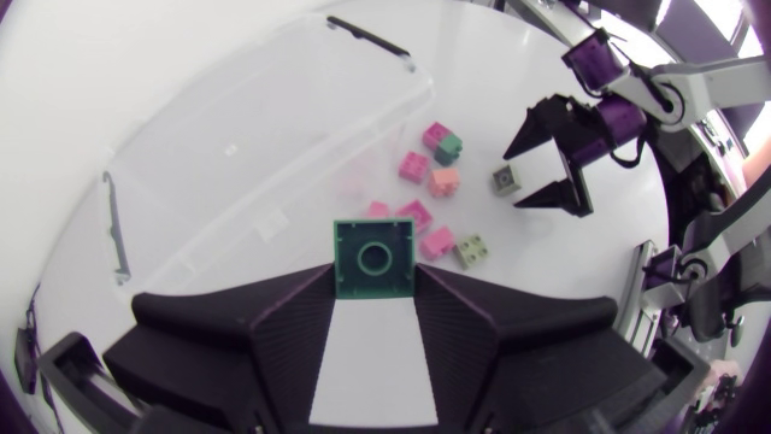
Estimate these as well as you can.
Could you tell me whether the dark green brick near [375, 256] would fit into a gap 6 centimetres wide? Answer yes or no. yes
